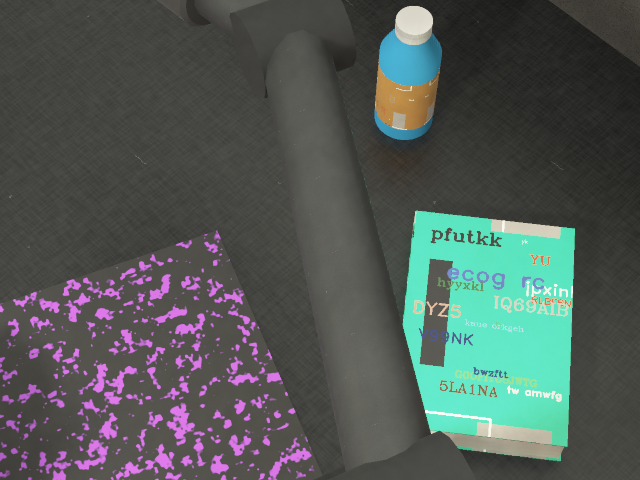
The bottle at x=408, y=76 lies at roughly 110.1 centimetres from the camera.
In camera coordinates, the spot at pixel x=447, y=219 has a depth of 110.2 centimetres.
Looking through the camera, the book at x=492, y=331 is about 105.1 centimetres away.
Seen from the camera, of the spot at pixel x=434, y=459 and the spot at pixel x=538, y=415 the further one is the spot at pixel x=538, y=415.
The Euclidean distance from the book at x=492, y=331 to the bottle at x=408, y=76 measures 22.0 centimetres.
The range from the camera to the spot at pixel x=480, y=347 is 104.4 centimetres.
